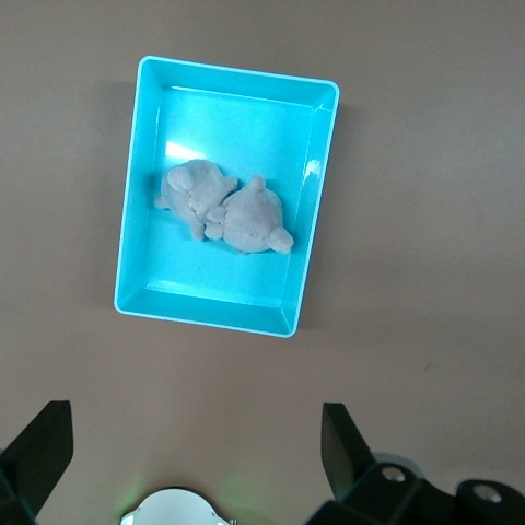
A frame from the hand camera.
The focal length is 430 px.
Query: What is the lateral distance, with direction, from the gripper tips to the plush toy at 194,186? Spell it out.
Result: left: three centimetres
Query: Am I supposed to move up or down in my camera frame to point at the plush toy at 194,186?
Result: up
Query: How far past the fingertips, in the pointing direction, is the plush toy at 194,186? Spell it out.
Result: forty centimetres
